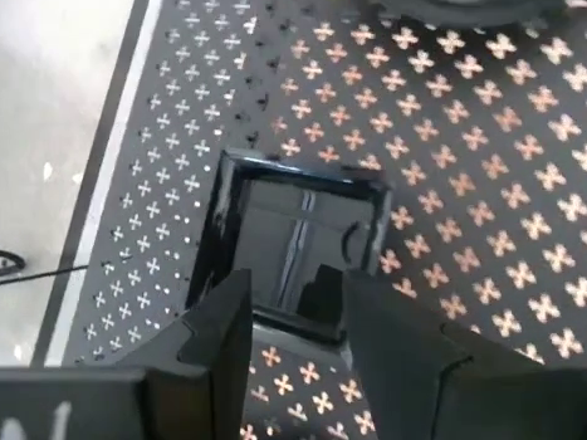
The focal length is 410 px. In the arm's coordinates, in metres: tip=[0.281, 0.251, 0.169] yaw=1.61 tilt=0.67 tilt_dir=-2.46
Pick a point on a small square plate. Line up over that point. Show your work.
Small square plate: pixel (290, 245)
Where the gripper would land: (334, 289)
Gap right in the picture ≈ -0.015 m
Gap up in the picture ≈ 0.016 m
Picture right, in the arm's axes = (cos(yaw), sin(yaw)) = (cos(1.61), sin(1.61)) = (-0.039, 0.999)
Picture up, in the arm's axes = (-sin(yaw), cos(yaw)) = (-0.999, -0.039)
Move = gap right × picture right + gap up × picture up = -0.015 × (-0.039, 0.999) + 0.016 × (-0.999, -0.039) = (-0.015, -0.016) m
New position = tip + move = (0.281, 0.251) + (-0.015, -0.016) = (0.266, 0.235) m
Distance to move = √((-0.015)² + (-0.016)²) = 0.022 m
Lined up before moving (within 0.02 m)? 0.022 ≥ 0.02, so no
